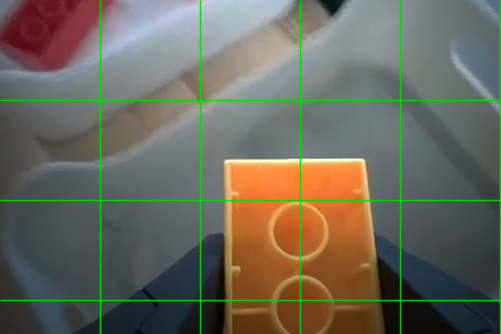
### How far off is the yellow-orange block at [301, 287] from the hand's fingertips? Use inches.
The yellow-orange block at [301, 287] lies roughly 0.7 in from the fingertips.

